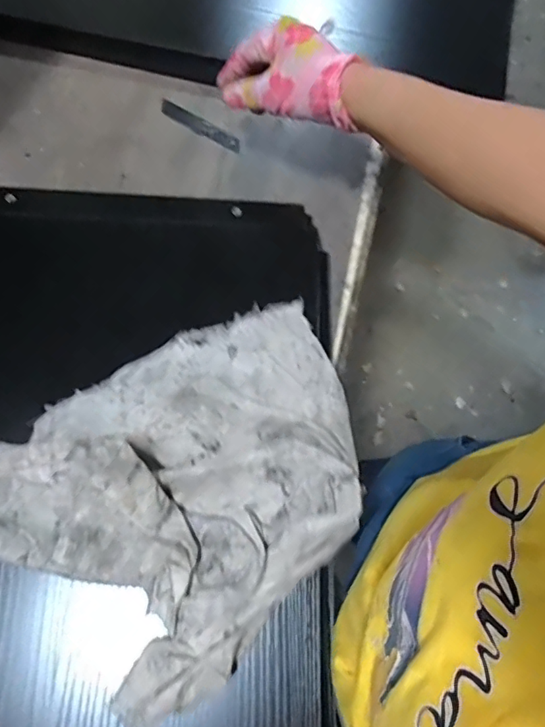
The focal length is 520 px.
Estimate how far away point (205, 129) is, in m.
0.56
